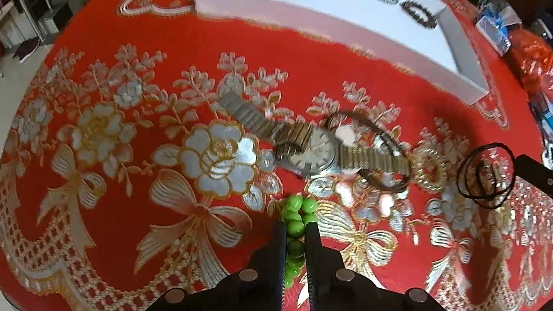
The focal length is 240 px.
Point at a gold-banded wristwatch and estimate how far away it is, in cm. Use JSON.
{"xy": [308, 150], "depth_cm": 14.9}
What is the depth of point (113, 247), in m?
0.113
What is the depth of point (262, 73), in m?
0.171
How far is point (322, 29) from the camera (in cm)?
18.7
